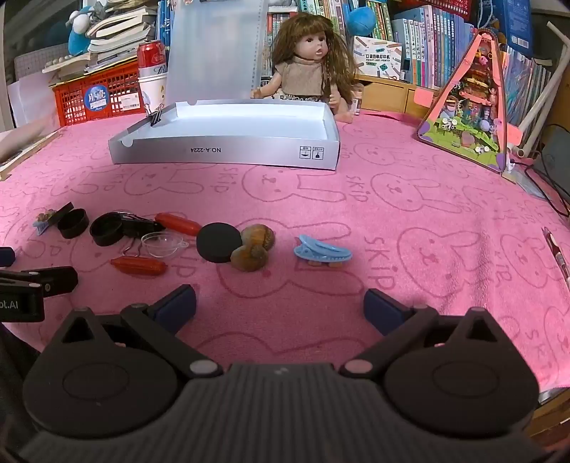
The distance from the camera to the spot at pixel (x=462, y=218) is 0.233m.
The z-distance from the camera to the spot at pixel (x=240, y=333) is 0.138m.
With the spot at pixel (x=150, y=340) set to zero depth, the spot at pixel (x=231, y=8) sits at 0.367m.
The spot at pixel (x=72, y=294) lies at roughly 0.142m from the camera.
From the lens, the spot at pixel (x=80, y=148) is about 0.374m away.
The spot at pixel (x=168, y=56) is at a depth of 0.482m.
